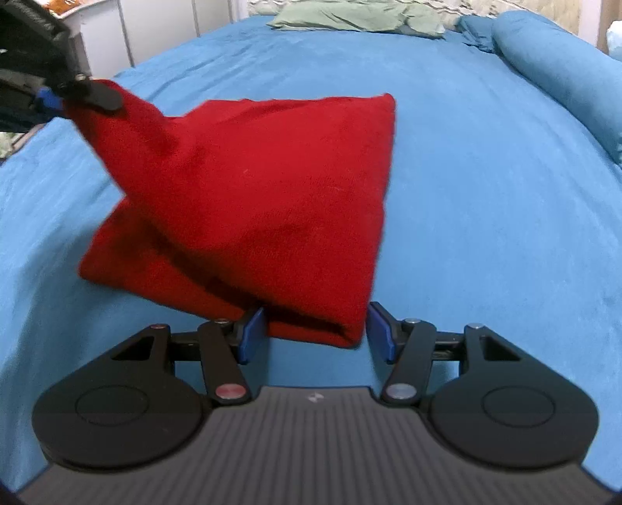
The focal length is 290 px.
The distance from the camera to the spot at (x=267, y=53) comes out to 551 millimetres.
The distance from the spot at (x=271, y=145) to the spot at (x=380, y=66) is 405 millimetres.
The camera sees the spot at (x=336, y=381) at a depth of 122 millimetres.
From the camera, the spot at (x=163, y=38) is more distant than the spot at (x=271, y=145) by 681 millimetres.
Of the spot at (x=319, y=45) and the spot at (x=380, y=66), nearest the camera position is the spot at (x=380, y=66).
